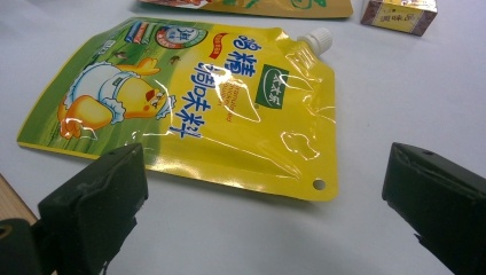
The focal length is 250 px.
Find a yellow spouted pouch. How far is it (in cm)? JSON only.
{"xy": [218, 108], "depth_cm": 16.0}
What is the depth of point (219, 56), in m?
0.18
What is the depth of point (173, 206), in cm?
14.2
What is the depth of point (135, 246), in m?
0.13
